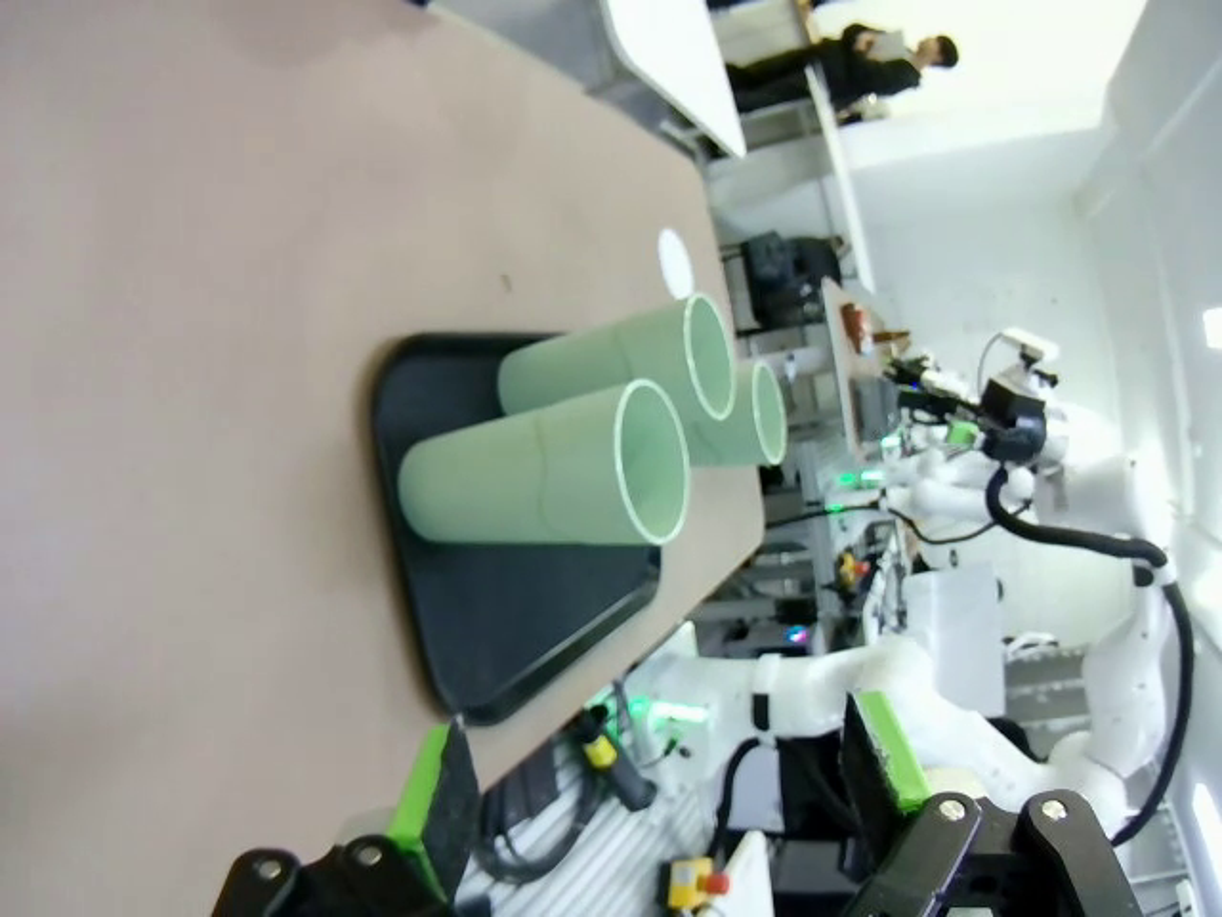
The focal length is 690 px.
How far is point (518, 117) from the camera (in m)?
0.576
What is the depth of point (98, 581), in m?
0.241
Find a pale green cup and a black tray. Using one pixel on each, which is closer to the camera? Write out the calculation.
Pale green cup: at (587, 469), depth ≈ 33.2 cm
Black tray: at (506, 616), depth ≈ 49.0 cm
Compare the depths: 33.2 < 49.0
Closer to the camera: pale green cup
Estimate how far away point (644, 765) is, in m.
0.872
